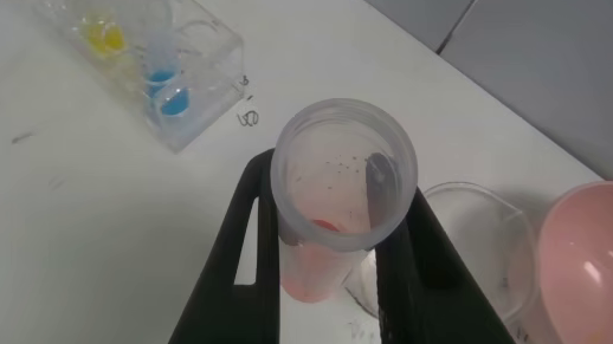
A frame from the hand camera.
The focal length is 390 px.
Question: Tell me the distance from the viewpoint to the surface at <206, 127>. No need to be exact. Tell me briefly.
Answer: Approximately 33 cm.

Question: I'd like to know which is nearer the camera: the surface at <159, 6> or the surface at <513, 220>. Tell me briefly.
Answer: The surface at <159, 6>.

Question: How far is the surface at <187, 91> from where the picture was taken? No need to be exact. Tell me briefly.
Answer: Approximately 29 cm.

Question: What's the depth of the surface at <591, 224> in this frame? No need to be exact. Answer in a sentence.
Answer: I'd estimate 31 cm.

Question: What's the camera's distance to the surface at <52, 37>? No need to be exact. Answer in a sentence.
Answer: Its depth is about 34 cm.

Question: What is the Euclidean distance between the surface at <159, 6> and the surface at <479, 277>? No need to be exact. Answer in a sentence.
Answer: The distance is about 33 cm.

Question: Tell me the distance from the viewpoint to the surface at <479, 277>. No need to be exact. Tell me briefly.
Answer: Estimated at 32 cm.

